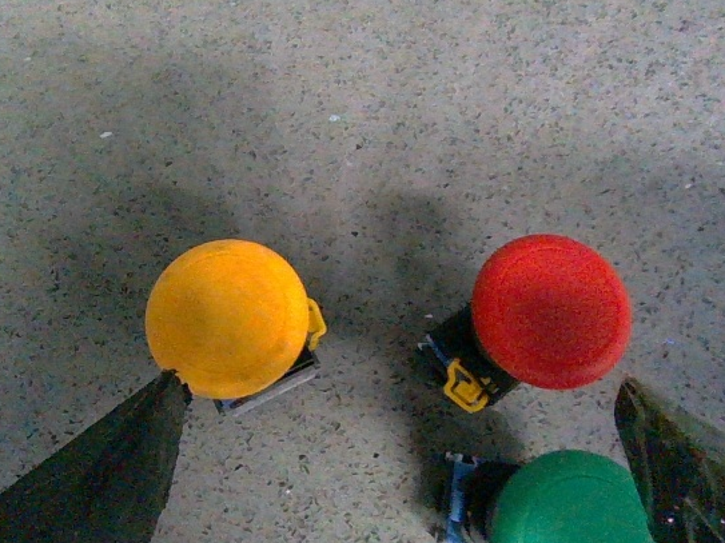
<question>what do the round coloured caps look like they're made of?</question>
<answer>smooth plastic</answer>
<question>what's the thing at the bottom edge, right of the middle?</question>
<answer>it's a green push button with a round top, partly cut off by the edge of the picture.</answer>
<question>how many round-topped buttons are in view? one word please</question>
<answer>three</answer>
